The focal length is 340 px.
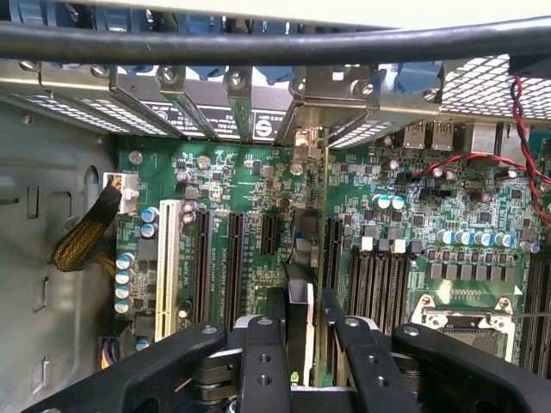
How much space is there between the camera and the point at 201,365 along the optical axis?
96 mm

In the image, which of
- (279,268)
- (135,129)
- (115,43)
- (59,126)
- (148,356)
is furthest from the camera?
(279,268)

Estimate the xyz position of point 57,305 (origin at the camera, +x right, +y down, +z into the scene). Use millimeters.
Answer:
(-108, 47, 166)

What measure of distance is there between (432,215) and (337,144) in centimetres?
8.9

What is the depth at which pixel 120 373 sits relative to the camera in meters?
0.081

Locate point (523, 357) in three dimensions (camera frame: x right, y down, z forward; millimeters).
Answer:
(172, 102, 232)

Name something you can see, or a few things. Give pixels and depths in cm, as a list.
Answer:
- CPU socket (468,313): 22.2 cm
- gpu (300,298): 13.5 cm

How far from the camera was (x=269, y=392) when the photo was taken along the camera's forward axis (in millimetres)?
73

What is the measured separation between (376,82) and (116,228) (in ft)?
0.580

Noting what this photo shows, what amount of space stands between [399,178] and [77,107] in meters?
0.180

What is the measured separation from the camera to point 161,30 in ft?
0.300

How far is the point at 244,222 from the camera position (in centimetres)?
21.1

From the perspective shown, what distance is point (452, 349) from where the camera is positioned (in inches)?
3.67

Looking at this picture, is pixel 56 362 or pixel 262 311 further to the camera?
pixel 262 311

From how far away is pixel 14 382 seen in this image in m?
0.138

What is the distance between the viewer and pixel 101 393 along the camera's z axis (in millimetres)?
73

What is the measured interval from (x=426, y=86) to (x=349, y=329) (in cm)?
7.7

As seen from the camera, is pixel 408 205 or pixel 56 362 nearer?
pixel 56 362
